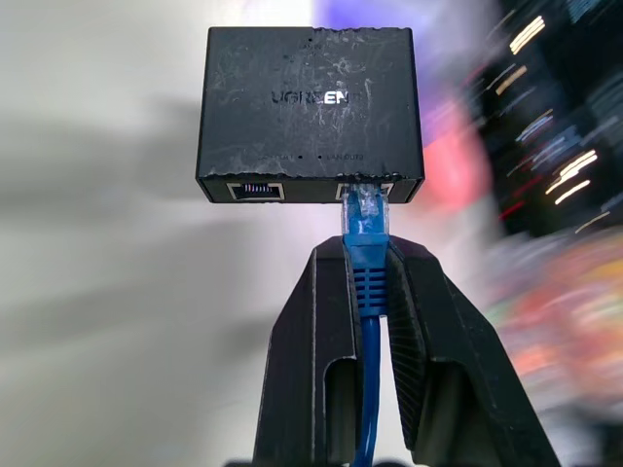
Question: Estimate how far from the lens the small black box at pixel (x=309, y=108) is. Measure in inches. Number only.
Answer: 3.8

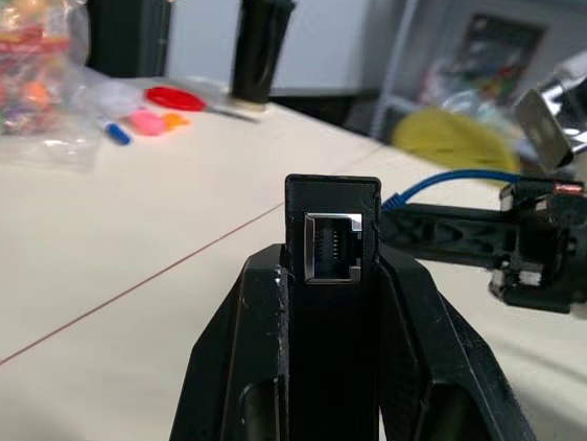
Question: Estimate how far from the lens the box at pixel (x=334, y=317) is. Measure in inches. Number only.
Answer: 3.3

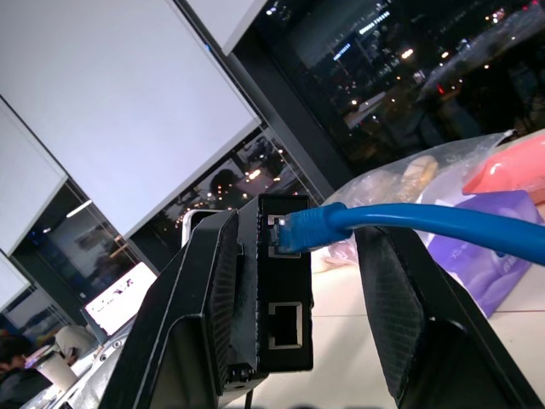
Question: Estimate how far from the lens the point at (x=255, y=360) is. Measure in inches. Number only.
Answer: 3.7

